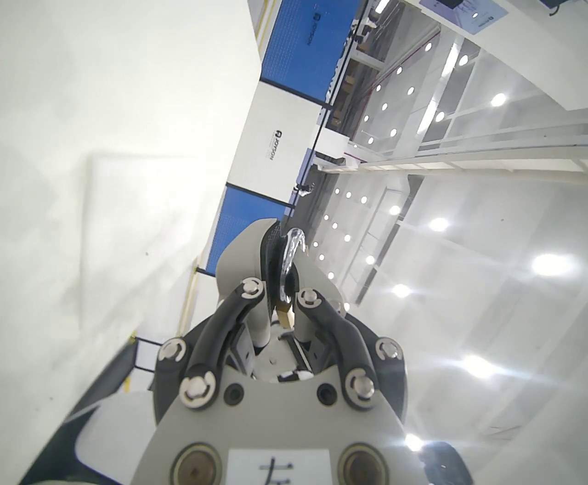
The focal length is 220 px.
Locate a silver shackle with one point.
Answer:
(290, 248)

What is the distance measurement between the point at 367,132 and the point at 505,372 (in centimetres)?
1036.4

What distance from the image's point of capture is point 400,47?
901.0cm

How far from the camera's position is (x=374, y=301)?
8.645 metres

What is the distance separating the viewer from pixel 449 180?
7.627 meters

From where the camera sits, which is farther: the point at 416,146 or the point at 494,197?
the point at 416,146

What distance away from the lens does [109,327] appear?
0.982 feet

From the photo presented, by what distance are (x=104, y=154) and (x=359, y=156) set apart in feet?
36.766

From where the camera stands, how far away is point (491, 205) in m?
6.307

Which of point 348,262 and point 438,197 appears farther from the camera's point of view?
point 348,262

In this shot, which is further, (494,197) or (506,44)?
(494,197)

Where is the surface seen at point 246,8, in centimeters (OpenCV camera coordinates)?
(-6.5, -39.0, 34.0)

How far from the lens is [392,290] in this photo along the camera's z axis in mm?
8157

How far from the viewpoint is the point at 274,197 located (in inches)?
132.44

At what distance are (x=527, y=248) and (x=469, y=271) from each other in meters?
1.521

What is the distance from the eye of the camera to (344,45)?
266.0 centimetres

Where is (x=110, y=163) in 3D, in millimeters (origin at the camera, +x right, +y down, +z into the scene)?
(-158, -72, 191)

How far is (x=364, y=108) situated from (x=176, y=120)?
42.787 ft
